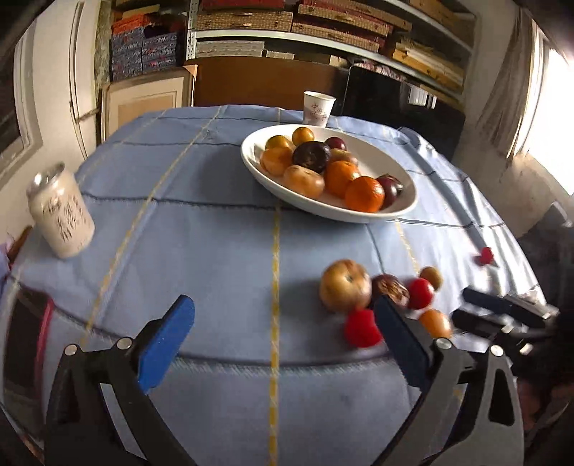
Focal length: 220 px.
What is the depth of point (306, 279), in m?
0.189
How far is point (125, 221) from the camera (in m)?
0.203
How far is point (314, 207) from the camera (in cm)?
20.8
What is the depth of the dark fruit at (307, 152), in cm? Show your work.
True size ≈ 4.2 cm
Opposite edges: (295, 148), (328, 160)
Apparent size = √((328 − 295)² + (160 − 148)²) = 35 px
Distance = focal length × true size ÷ apparent size = 220 × 4.2 ÷ 35 = 26.4 cm
